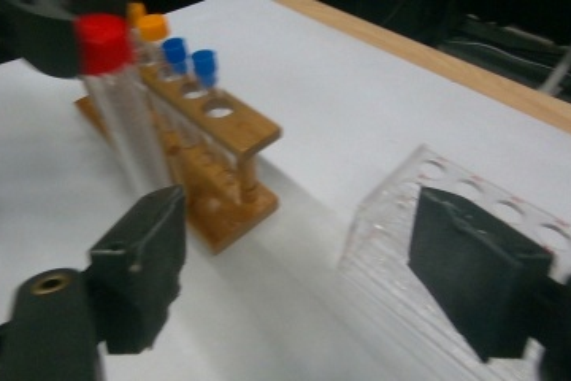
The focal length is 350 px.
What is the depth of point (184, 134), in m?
0.304
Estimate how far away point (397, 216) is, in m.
0.197
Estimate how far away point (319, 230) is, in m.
0.274
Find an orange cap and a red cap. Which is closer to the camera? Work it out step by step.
Orange cap: pixel (151, 24), depth ≈ 23.4 cm
Red cap: pixel (105, 48), depth ≈ 10.3 cm
Compare the depths: 10.3 < 23.4
Closer: red cap
